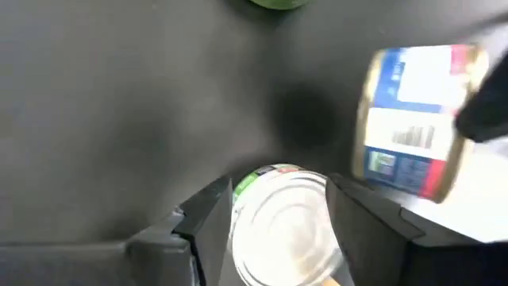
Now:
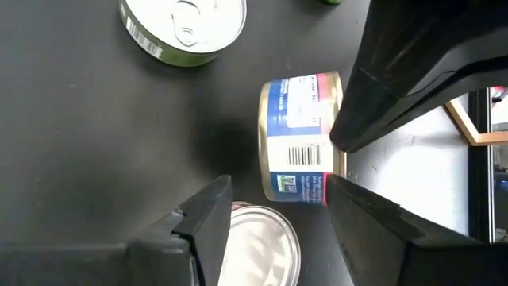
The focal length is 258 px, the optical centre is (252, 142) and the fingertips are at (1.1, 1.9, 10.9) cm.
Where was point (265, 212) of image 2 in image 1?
[322, 182]
